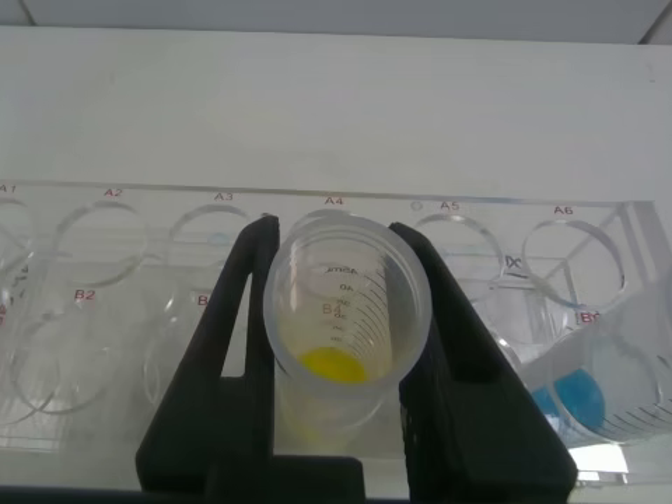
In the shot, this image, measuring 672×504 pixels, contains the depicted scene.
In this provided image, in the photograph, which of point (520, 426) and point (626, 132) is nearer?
point (520, 426)

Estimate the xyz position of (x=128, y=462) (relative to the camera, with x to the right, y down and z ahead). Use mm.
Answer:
(-81, 82, 169)

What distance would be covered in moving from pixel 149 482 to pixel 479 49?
0.31m

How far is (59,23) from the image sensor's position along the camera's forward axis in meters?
0.29

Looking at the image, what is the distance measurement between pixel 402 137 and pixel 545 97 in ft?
0.31

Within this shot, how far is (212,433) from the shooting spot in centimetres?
6.8

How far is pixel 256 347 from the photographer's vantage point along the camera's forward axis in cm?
8.4

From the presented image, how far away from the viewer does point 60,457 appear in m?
0.17

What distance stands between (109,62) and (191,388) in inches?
11.15

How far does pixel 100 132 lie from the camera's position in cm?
25.4

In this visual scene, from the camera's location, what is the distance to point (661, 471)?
18.4cm

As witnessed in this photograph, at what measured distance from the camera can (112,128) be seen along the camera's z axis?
0.842 ft

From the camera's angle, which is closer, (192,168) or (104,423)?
(104,423)

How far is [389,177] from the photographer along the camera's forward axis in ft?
0.81

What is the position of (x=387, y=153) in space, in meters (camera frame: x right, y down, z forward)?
(0.028, -0.054, 0.255)

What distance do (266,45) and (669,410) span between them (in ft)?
0.92

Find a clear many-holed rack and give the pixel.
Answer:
(115, 224)

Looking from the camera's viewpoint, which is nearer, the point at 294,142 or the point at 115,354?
the point at 115,354
